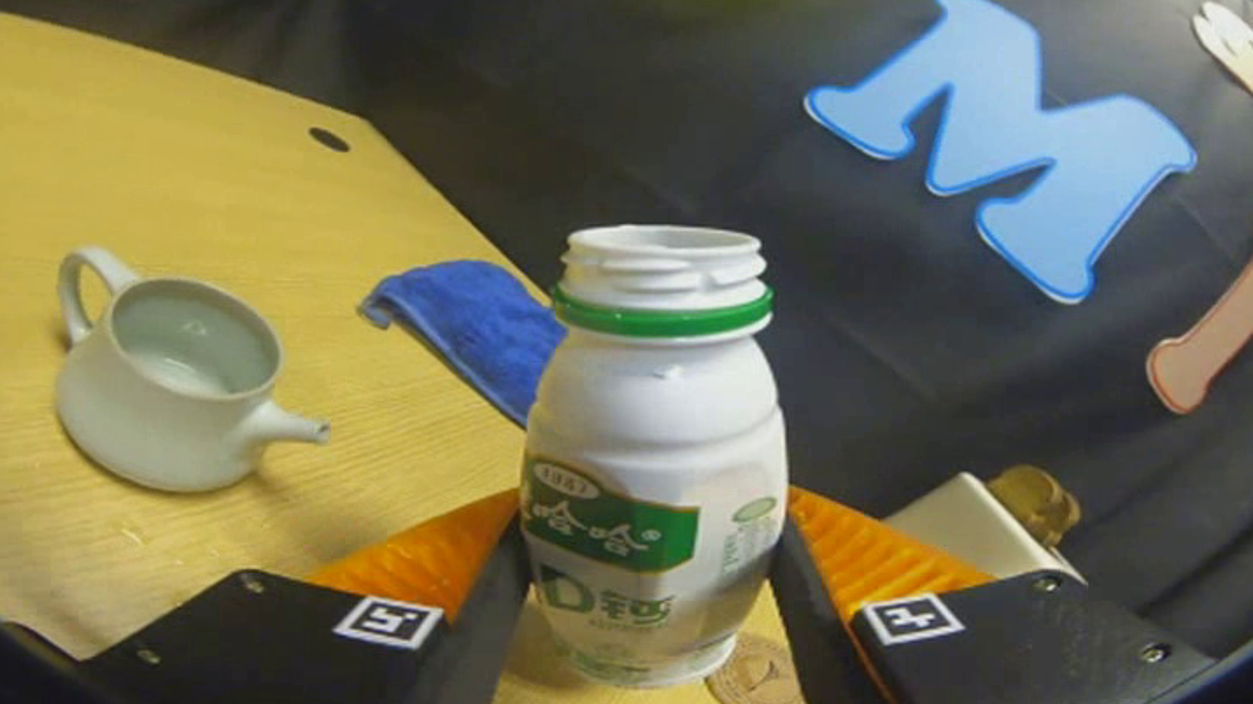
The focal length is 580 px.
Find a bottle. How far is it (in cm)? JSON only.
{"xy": [654, 482], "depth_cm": 10.0}
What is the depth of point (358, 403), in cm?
26.4
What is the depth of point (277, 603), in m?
0.075
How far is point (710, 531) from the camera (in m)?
0.105
